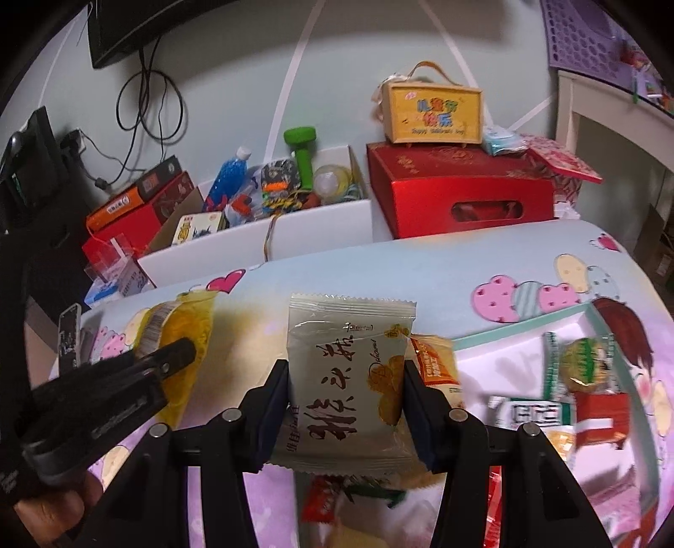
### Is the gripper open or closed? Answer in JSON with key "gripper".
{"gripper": "closed"}

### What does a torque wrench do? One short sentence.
It tightens a bolt or nut to a set torque.

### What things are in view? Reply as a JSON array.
["wrapped snacks", "tray", "red box", "yellow box with handle", "white box of toys", "green dumbbell", "black cables", "patterned tablecloth", "gripper", "hand"]

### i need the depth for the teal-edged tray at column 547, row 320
It's roughly 183mm from the lens.

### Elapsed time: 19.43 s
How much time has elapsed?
The elapsed time is 19.43 s.

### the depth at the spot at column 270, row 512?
Close to 138mm.

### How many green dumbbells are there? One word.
One

